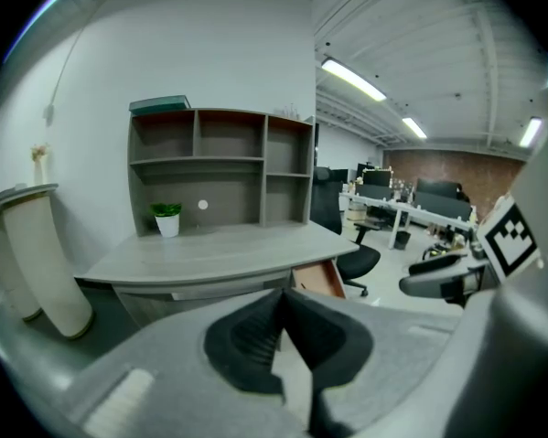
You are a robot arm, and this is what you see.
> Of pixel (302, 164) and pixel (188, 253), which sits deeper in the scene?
pixel (302, 164)
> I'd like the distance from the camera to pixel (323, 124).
about 3.241 m
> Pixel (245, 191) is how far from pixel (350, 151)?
about 4.372 m
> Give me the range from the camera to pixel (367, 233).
about 2.556 m
